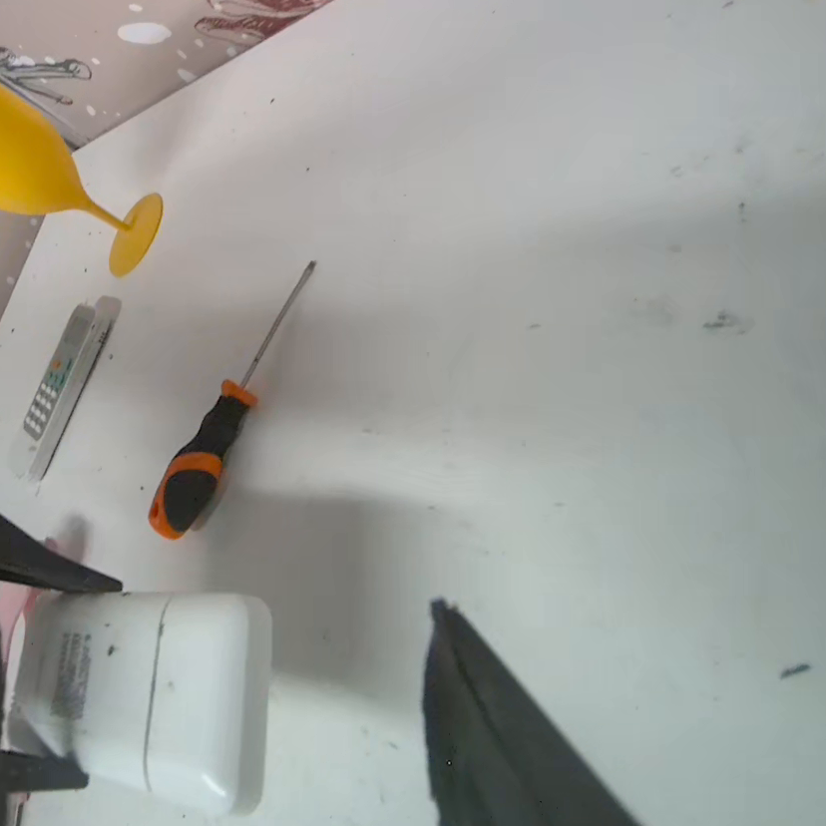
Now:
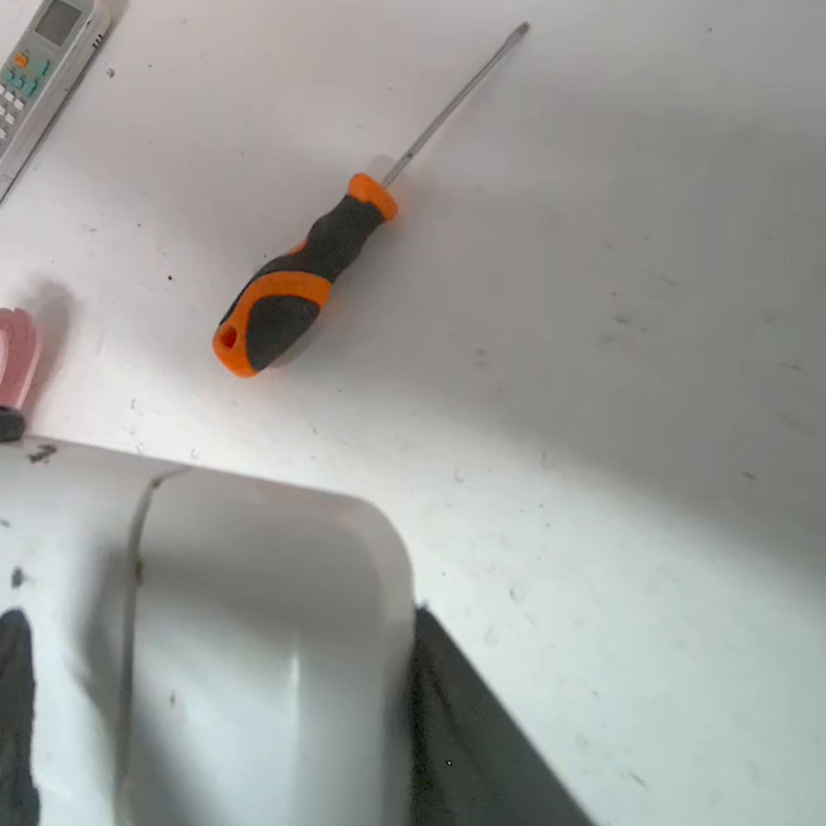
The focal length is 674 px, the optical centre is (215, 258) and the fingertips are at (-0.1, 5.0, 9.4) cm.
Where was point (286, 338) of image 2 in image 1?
[196, 505]
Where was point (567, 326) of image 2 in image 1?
[341, 446]
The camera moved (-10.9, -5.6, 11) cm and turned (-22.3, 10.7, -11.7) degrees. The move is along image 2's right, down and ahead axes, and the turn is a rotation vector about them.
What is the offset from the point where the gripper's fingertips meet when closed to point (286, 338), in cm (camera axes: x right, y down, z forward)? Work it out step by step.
Same point in image 1: (196, 505)
Lens distortion: small
With the camera's turn undone = (196, 505) rotated by (22.3, -10.7, 11.7) degrees = (50, 215)
Parallax in x = 50 - 286 = -236 px
Pixels from centre = 50 - 215 = -165 px
Depth = (focal length * move right - pixels from centre * move ahead) / parallax = (674 * (-10.9) - (-165) * 11) / (-236) = (-7346.6 - (-1815)) / (-236) = -5531.6 / (-236) = 23.4 cm
Right of the camera ~ 2.5 cm
Down from the camera ~ 2.6 cm
From the fingertips = (right, down, depth) - fingertips = (2.5, 2.6, 23.4) - (-0.1, 5.0, 9.4) = (2.6, -2.4, 14.0) cm
Is that point where the fingertips would close? no
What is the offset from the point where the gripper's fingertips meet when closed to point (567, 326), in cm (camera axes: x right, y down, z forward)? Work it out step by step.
Same point in image 1: (341, 446)
Lens distortion: small
With the camera's turn undone = (341, 446) rotated by (22.3, -10.7, 11.7) degrees = (199, 187)
Parallax in x = 199 - 567 = -368 px
Pixels from centre = 199 - 215 = -16 px
Depth = (focal length * move right - pixels from centre * move ahead) / parallax = (674 * (-10.9) - (-16) * 11) / (-368) = (-7346.6 - (-176)) / (-368) = -7170.6 / (-368) = 19.5 cm
Right of the camera = (x - centre x) * depth / focal length = (567 - 215) * 19.5 / 674 = 10.2 cm
Down from the camera = (y - centre y) * depth / focal length = (326 - 258) * 19.5 / 674 = 2.0 cm
From the fingertips = (right, down, depth) - fingertips = (10.2, 2.0, 19.5) - (-0.1, 5.0, 9.4) = (10.3, -3.0, 10.1) cm
Is that point where the fingertips would close? no
